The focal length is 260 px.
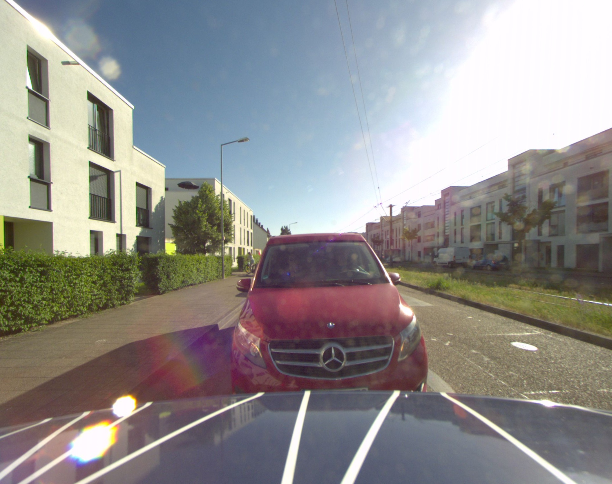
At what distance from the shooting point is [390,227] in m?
74.4

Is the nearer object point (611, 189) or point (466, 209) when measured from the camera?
point (611, 189)

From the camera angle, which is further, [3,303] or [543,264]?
[543,264]

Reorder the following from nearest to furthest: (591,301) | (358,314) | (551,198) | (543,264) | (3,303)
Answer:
(358,314)
(3,303)
(591,301)
(551,198)
(543,264)

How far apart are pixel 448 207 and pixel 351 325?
5125 centimetres

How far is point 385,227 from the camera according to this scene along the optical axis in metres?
78.9

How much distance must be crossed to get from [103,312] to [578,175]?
36261 mm

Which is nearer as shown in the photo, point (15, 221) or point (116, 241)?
point (15, 221)

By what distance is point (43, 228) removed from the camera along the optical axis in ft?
30.6

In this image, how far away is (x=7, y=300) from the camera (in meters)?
4.55

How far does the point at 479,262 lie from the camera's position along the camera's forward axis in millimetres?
26636

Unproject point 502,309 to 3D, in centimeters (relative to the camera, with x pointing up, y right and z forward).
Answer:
(-169, 492, 645)

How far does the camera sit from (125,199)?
13215mm

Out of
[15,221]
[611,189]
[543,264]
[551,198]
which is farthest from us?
[543,264]

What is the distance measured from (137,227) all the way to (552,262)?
36.5 metres

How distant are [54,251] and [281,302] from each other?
35.7 feet

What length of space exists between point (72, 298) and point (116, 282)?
49.1 inches

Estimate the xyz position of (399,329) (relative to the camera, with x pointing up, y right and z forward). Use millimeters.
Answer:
(-783, 837, 2307)

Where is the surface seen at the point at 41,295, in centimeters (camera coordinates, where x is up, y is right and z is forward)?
(-105, -517, 515)

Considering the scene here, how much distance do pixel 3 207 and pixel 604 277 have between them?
30.2m

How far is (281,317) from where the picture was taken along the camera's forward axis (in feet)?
8.13

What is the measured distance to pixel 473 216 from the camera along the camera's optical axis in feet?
131

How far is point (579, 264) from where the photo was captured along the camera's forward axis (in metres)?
24.2
